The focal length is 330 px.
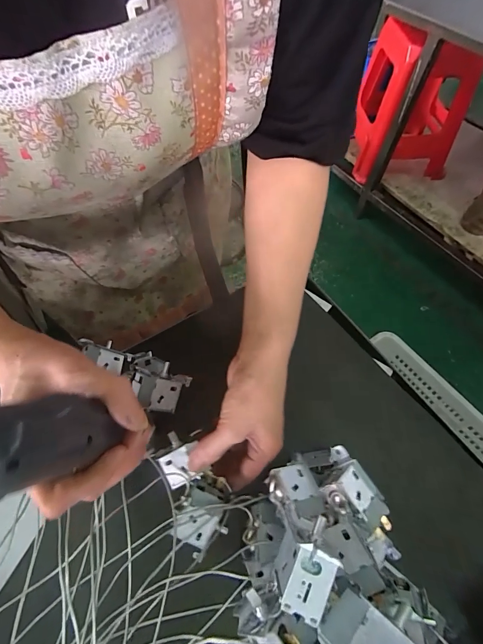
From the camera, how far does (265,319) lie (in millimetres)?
283

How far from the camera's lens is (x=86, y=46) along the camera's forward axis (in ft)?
0.545

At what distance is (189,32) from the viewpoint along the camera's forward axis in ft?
0.586

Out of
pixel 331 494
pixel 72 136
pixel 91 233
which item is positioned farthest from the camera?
pixel 91 233

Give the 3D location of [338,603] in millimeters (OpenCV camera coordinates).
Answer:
(54, 156, 182)

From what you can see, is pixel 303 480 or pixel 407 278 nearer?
pixel 303 480

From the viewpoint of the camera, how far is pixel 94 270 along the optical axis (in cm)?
40.9

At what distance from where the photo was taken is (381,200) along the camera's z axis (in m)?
1.370

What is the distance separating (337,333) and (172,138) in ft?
1.022

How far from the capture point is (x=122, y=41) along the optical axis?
168 millimetres

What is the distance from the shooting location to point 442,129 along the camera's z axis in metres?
1.291

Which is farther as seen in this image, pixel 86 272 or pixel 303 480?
pixel 86 272

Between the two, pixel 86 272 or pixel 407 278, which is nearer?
pixel 86 272

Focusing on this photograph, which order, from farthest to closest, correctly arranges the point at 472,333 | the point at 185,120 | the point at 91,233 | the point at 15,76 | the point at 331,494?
the point at 472,333 → the point at 91,233 → the point at 331,494 → the point at 185,120 → the point at 15,76

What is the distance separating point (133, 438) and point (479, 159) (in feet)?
6.323

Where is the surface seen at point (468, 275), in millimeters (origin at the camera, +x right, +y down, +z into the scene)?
(866, -177, 1252)

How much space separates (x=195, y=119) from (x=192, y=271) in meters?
0.349

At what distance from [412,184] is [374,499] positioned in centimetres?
162.0

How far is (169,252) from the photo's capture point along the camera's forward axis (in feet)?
1.513

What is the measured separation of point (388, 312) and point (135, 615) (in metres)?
1.300

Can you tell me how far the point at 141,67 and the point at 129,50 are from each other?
0.037 ft

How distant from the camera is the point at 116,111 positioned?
7.83 inches

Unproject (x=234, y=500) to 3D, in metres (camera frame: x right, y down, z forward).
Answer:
(-0.006, 0.156, 0.288)
